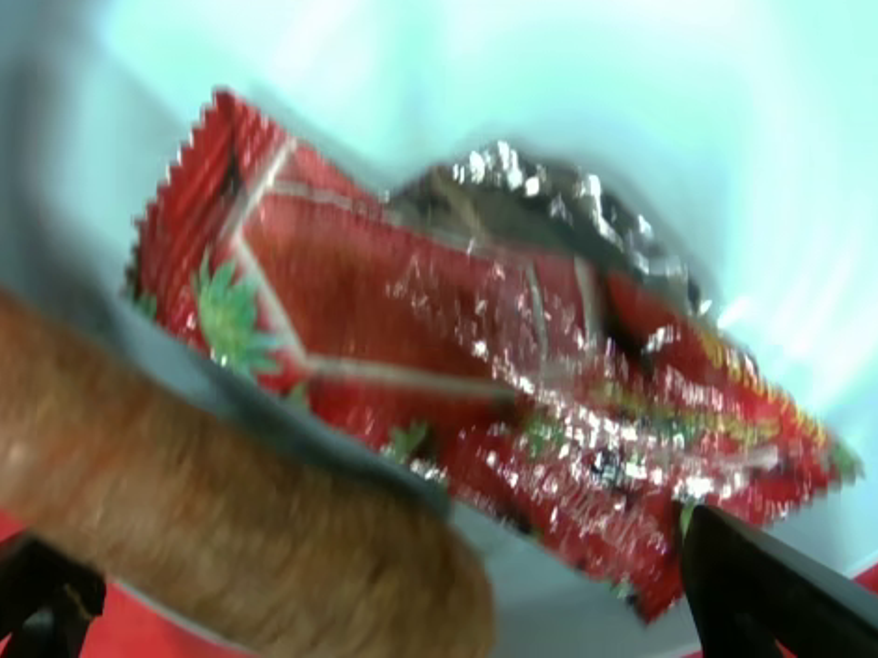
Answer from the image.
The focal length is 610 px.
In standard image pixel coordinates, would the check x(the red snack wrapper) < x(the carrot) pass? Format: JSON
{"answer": "no"}

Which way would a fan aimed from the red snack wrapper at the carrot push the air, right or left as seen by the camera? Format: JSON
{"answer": "left"}

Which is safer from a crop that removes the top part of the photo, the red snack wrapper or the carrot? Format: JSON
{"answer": "the carrot"}

